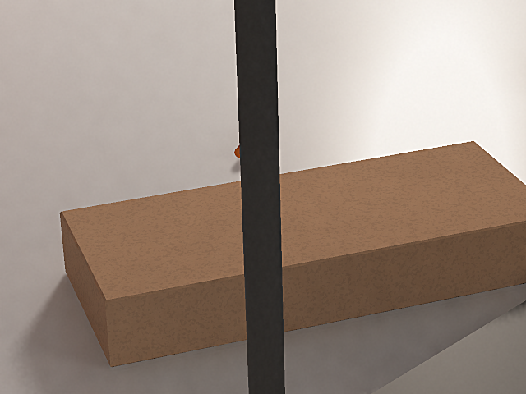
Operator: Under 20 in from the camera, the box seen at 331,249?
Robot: no
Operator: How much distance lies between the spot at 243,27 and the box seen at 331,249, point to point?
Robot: approx. 7.7 in
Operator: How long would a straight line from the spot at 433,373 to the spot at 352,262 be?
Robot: approx. 2.8 in
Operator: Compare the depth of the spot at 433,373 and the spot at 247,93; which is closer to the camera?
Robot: the spot at 247,93
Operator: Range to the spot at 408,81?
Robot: approx. 35.3 in
